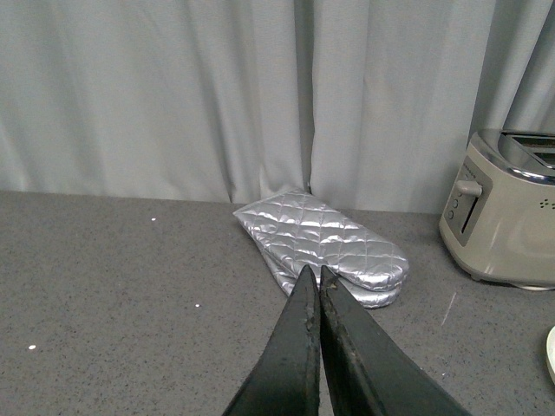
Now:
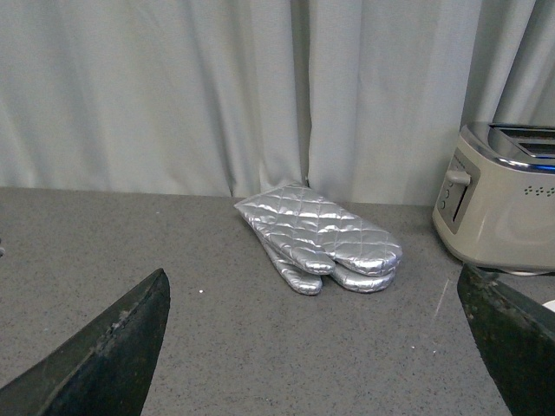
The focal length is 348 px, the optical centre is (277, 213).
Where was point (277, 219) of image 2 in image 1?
[277, 228]
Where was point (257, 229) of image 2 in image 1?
[257, 239]
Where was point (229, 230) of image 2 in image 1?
[227, 238]
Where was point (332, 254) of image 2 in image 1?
[335, 267]
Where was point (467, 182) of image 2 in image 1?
[479, 193]
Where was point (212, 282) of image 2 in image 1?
[209, 296]
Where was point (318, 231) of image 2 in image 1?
[321, 242]
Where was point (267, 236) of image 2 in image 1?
[267, 246]
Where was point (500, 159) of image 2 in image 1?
[514, 170]
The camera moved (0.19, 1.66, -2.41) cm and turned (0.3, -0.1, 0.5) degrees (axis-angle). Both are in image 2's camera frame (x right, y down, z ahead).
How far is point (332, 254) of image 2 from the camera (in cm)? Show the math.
Same point in image 1: (335, 267)
Lens distortion: small
Corrected for the turn = (335, 267) rotated by (-0.3, 0.1, -0.5) degrees = (336, 268)
Shift in y = 268 - 254 = 14 px
Pixels from centre = 268 - 213 = 55 px
Depth = (focal length · move down - pixels from centre · move ahead) / shift = (348 · 1.66 - 55 · (-2.41)) / 14 = (577.68 - (-132.55)) / 14 = 710.23 / 14 = 50.7 cm
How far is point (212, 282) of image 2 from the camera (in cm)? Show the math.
Same point in image 1: (209, 296)
Lens distortion: small
Corrected for the turn = (209, 296) rotated by (-0.3, 0.1, -0.5) degrees = (210, 298)
Shift in y = 298 - 282 = 16 px
Pixels from centre = 298 - 213 = 85 px
Depth = (focal length · move down - pixels from centre · move ahead) / shift = (348 · 1.66 - 85 · (-2.41)) / 16 = (577.68 - (-204.85)) / 16 = 782.53 / 16 = 48.9 cm
